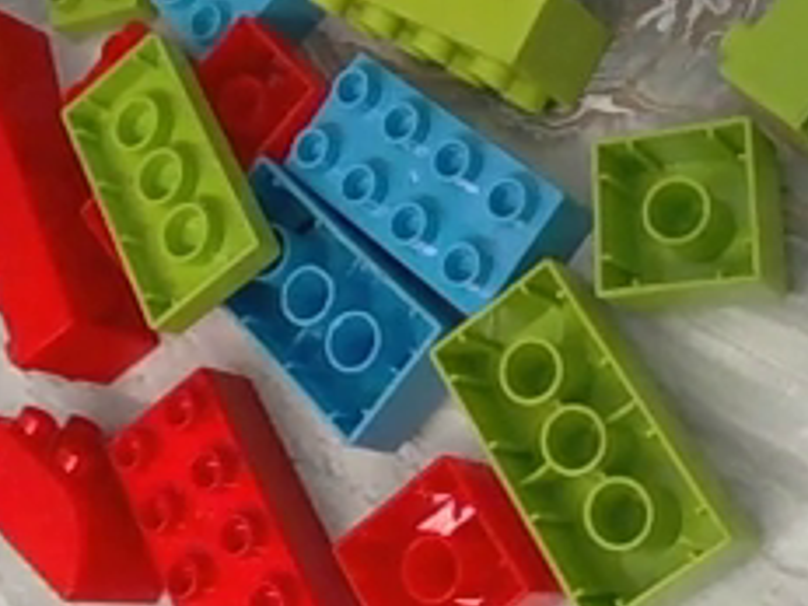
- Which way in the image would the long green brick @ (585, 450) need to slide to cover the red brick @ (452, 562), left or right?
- left
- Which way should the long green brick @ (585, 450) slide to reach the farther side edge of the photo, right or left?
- left
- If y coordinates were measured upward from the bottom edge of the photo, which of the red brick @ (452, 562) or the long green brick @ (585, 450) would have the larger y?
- the long green brick
